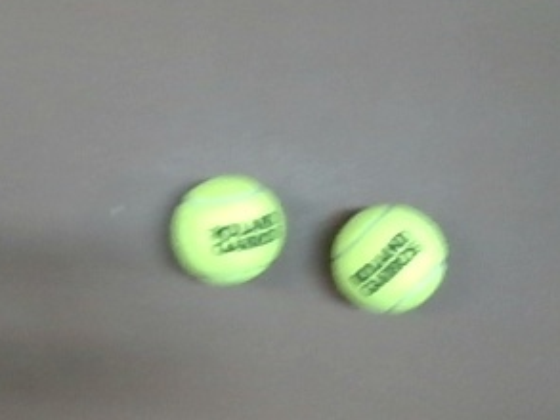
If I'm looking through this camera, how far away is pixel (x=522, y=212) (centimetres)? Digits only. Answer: 53.8
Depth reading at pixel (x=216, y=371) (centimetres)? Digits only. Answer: 49.6
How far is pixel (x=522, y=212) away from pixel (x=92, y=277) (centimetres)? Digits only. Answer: 29.8
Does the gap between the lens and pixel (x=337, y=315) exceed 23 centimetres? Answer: Yes
